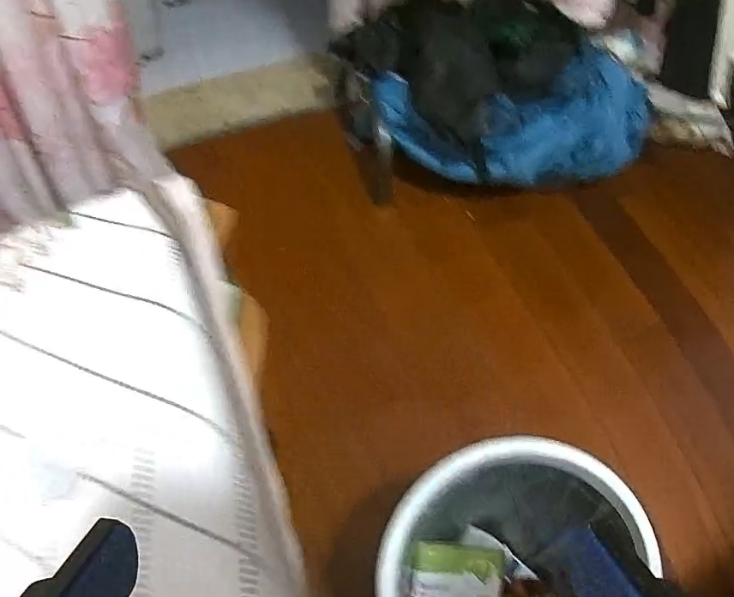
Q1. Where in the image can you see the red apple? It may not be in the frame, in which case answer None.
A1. None

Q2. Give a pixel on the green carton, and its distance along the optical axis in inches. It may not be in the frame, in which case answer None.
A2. (453, 572), 17.6 in

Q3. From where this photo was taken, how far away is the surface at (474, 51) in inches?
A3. around 32.9 in

